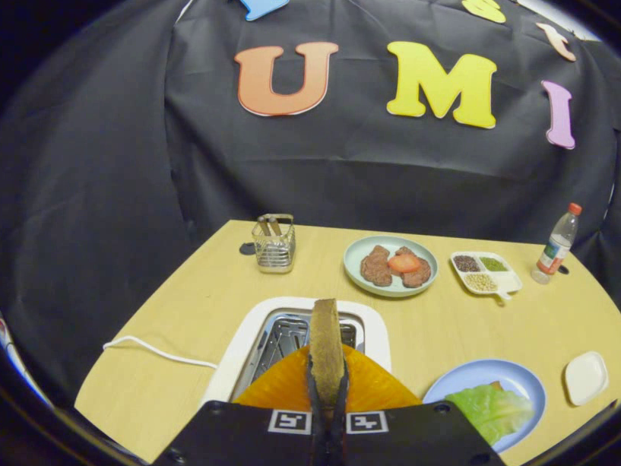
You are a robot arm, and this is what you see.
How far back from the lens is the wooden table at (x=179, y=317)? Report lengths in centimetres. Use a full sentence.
The wooden table at (x=179, y=317) appears at a camera distance of 37 cm.
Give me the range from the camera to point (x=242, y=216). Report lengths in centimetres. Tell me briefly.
Point (x=242, y=216) appears at a camera distance of 82 cm.
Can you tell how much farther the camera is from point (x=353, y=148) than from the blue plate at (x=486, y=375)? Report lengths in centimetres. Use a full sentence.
How much farther point (x=353, y=148) is than the blue plate at (x=486, y=375) from the camera: 46 cm.
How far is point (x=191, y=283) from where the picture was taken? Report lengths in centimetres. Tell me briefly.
The z-distance from the camera to point (x=191, y=283) is 46 cm.
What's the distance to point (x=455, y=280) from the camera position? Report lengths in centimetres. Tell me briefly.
By my estimate, point (x=455, y=280) is 44 cm from the camera.
